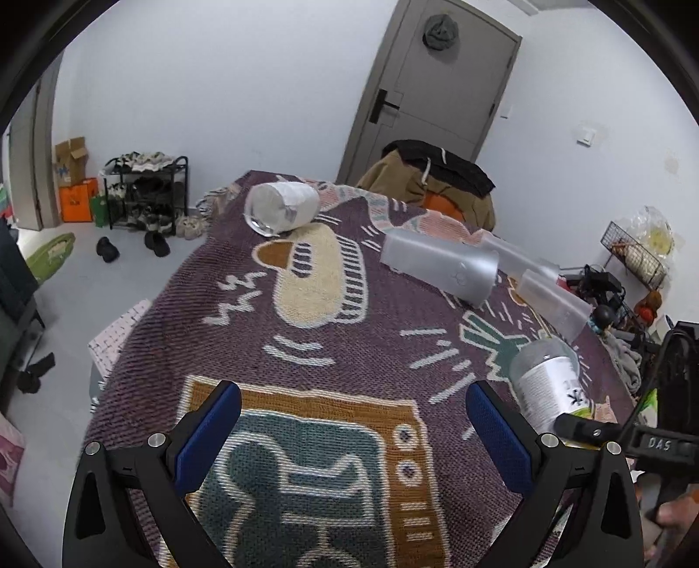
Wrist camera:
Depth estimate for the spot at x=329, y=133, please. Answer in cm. 140.8
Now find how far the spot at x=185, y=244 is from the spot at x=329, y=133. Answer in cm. 113.5
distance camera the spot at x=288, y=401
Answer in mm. 184
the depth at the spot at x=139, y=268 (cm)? 116.9
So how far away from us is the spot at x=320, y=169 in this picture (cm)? 156.6
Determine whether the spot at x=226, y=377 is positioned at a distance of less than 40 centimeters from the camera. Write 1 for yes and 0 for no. 1
